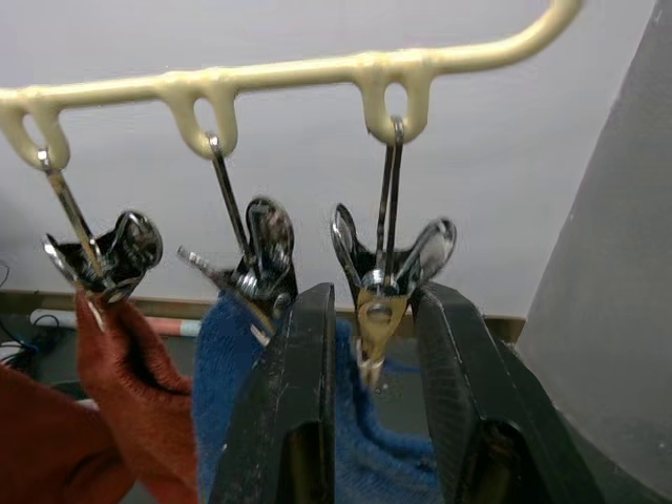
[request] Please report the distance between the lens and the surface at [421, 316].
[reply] That's 9.1 cm.
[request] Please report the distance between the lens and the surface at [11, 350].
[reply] That's 93.3 cm.
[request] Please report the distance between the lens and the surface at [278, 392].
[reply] That's 6.6 cm.
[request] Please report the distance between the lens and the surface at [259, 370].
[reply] That's 7.2 cm.
